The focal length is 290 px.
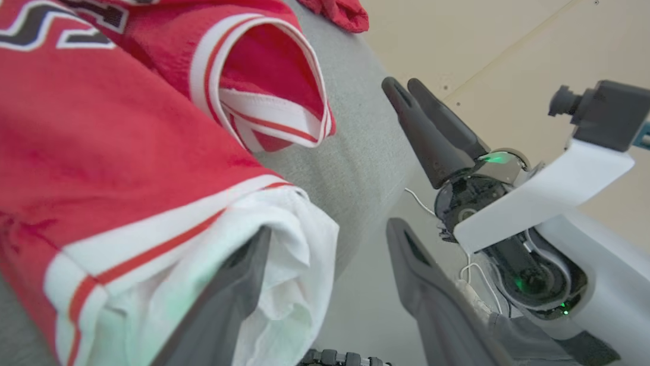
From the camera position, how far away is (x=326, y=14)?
37.2 cm

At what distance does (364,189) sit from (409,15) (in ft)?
3.799

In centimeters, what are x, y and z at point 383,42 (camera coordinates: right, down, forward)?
(25.0, -60.8, 126.8)

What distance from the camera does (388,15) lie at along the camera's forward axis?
1.215 m

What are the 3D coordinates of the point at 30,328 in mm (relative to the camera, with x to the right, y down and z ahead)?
(-110, 54, 101)

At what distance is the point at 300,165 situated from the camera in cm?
24.3

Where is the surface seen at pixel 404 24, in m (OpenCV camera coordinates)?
(0.325, -0.653, 1.200)

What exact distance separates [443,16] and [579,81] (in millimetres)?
529

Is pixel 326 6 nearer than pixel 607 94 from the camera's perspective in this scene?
No

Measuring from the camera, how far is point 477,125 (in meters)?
1.230

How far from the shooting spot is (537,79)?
3.484 ft

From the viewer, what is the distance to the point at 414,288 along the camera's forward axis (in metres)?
0.076

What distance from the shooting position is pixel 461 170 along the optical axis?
0.589ft

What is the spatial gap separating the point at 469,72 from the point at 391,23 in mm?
377

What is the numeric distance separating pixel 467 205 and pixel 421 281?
124mm

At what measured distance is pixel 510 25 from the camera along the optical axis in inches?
40.66

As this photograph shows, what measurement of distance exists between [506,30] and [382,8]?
1.595 ft

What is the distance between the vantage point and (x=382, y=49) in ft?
4.176

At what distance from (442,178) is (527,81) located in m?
1.187
